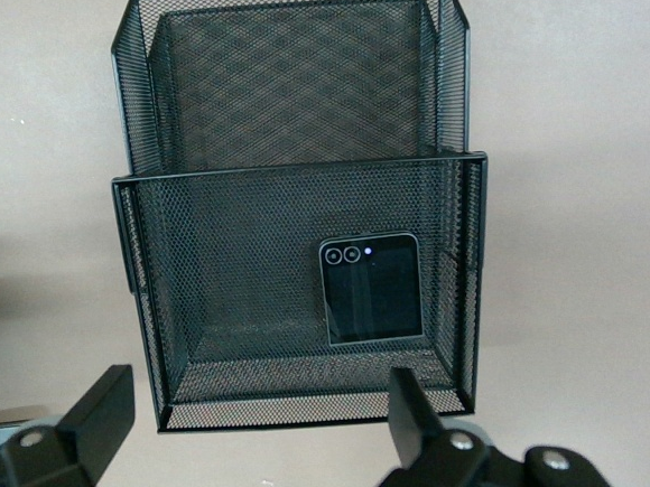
The small black phone at (370,271), left of the hand or right of it?
Answer:
right
How far past the fingertips, in the pointing direction, is the small black phone at (370,271) (cm)? Number only.
Answer:
15.4
